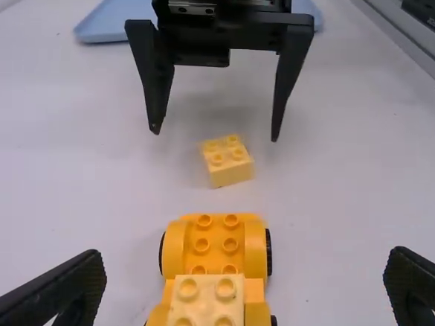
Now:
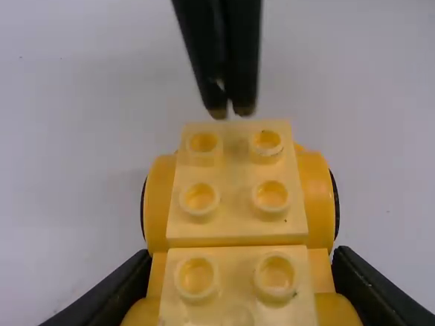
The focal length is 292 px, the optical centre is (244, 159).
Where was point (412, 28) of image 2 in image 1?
[374, 125]
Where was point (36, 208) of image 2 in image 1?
[123, 249]
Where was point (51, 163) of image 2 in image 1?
[130, 219]
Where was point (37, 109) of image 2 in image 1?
[116, 181]
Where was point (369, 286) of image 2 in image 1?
on the gripper
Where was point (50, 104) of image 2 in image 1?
[124, 178]
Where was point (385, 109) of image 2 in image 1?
[350, 186]
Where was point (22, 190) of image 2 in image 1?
[113, 237]
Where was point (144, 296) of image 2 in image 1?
on the gripper
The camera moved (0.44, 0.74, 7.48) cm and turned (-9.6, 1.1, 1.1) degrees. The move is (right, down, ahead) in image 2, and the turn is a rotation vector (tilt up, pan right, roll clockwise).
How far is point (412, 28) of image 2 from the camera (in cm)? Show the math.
In image 1: (374, 125)
Lens distortion: small
Without the rotation = (374, 125) rotated by (9.6, -1.1, -1.1) degrees = (371, 72)
Shift in y = 72 - 28 = 44 px
Pixels from centre = 72 - 159 = -87 px
Depth = (focal length · move down - pixels from centre · move ahead) / shift = (292 · 0.74 - (-87) · 7.48) / 44 = (216.08 - (-650.76)) / 44 = 866.84 / 44 = 19.7 cm
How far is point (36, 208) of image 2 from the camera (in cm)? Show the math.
In image 1: (123, 249)
Lens distortion: small
Without the rotation = (123, 249) rotated by (9.6, -1.1, -1.1) degrees = (122, 200)
Shift in x = 122 - 36 = 86 px
Pixels from centre = 122 - 244 = -122 px
Depth = (focal length · move right - pixels from centre · move ahead) / shift = (292 · 0.44 - (-122) · 7.48) / 86 = (128.48 - (-912.56)) / 86 = 1041.04 / 86 = 12.1 cm
